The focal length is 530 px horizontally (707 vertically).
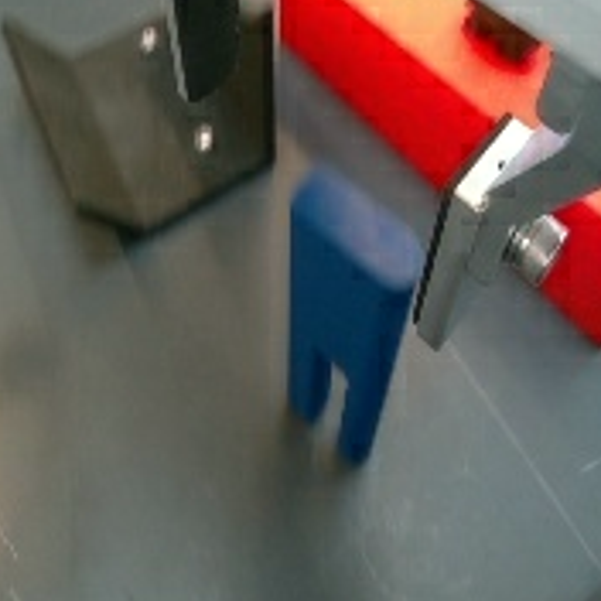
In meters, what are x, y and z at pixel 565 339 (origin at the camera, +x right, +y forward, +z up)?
(0.124, 0.253, -0.014)

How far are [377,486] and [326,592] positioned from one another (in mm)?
38

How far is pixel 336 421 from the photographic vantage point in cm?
23.2

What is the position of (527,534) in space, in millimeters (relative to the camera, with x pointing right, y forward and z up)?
(90, 215, -70)

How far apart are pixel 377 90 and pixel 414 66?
32 mm

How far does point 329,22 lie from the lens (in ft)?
0.973

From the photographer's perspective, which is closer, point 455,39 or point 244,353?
point 244,353

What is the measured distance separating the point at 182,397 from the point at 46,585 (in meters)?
0.075

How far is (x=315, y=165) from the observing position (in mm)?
295

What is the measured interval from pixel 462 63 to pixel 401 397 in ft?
0.409

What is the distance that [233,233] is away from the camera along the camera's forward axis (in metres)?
0.273

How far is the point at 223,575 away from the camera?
205 millimetres

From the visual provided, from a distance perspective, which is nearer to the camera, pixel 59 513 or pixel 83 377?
pixel 59 513

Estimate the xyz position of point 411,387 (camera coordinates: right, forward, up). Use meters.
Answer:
(0.049, 0.240, -0.029)

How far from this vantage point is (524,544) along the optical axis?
0.214 metres

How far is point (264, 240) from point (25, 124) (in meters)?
0.155

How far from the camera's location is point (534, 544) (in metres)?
0.214

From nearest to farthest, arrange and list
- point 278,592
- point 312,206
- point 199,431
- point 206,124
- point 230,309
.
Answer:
point 312,206 < point 278,592 < point 199,431 < point 230,309 < point 206,124

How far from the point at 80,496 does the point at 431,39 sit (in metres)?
0.227

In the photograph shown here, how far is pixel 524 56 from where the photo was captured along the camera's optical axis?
255 mm

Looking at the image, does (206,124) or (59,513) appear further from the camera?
(206,124)

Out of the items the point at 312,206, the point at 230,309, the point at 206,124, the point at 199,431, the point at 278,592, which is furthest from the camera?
the point at 206,124

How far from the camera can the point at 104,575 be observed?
0.666 feet
